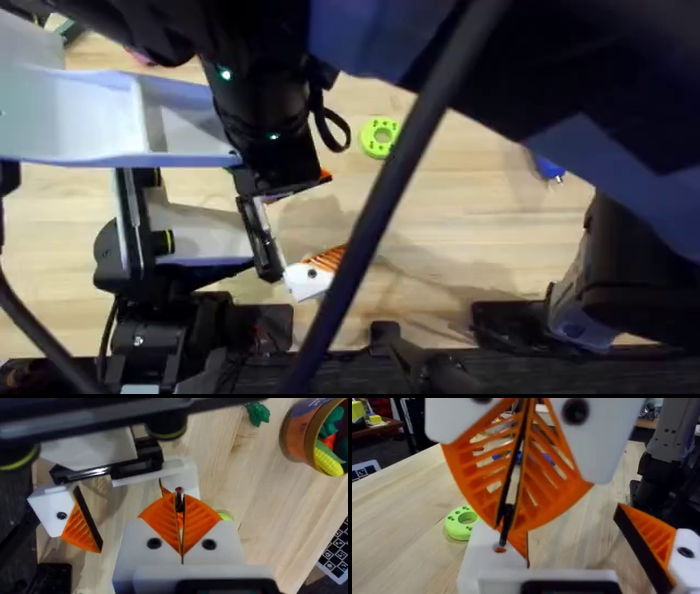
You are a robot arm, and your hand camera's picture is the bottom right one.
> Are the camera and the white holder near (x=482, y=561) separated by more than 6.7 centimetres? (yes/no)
Yes
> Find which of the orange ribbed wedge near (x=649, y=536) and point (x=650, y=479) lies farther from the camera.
Point (x=650, y=479)
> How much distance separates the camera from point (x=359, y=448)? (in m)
2.97 metres
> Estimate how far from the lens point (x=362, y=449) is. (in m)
2.93 metres
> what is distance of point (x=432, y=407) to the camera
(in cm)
10 centimetres
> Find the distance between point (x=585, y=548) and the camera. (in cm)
37 centimetres
